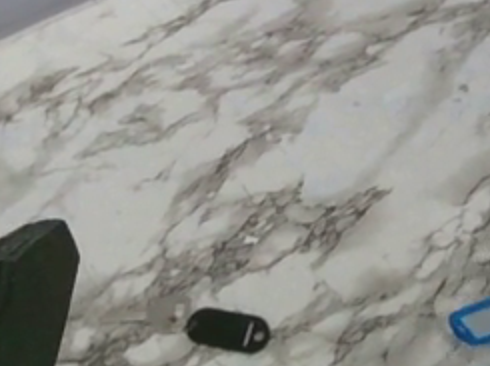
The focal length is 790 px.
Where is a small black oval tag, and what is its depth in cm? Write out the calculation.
Location: (227, 331)
Endpoints: (187, 322), (268, 338)
Apparent size = √((268 − 187)² + (338 − 322)²) = 83 px
True size ≈ 4.7 cm
Depth = focal length × true size ÷ apparent size = 790 × 4.7 ÷ 83 = 44.7 cm
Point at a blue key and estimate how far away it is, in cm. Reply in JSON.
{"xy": [475, 323], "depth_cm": 41.4}
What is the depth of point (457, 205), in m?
0.48
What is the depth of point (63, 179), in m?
0.53
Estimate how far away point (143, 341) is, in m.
0.44
